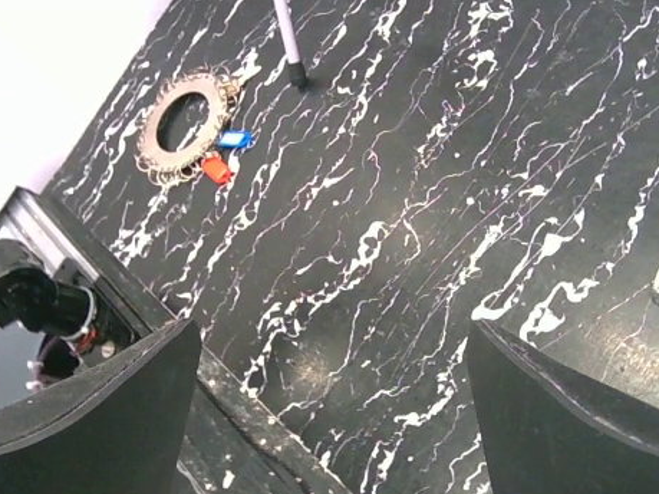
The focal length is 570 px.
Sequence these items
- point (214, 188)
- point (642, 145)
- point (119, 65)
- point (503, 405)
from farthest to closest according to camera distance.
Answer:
point (119, 65), point (214, 188), point (642, 145), point (503, 405)

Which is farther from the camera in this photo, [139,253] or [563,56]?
[139,253]

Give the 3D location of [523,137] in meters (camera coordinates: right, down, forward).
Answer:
(0.166, -0.094, 0.479)

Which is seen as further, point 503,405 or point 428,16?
point 428,16

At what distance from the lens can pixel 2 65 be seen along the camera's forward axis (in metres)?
0.777

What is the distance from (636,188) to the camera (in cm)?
41.7

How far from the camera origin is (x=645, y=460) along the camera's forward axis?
63mm

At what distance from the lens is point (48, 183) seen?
84.8 centimetres

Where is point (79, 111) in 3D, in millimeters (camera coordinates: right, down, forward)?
(-384, -208, 870)

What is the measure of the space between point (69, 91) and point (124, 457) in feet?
2.866

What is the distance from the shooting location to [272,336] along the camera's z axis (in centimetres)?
54.1

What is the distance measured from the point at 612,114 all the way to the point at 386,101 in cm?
21.2

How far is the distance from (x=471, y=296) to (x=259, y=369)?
0.702ft

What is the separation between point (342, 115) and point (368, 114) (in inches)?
1.25

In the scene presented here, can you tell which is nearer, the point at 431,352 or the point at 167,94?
the point at 431,352

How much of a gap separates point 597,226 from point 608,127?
0.085 meters

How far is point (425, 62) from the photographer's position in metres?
0.560

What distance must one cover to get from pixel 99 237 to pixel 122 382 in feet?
2.259

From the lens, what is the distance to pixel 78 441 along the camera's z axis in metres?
0.080

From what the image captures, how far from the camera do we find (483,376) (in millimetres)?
132

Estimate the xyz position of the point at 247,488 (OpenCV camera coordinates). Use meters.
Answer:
(-0.074, 0.217, 0.501)

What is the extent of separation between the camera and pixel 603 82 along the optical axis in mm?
458

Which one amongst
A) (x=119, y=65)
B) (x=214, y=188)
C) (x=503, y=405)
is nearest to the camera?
(x=503, y=405)
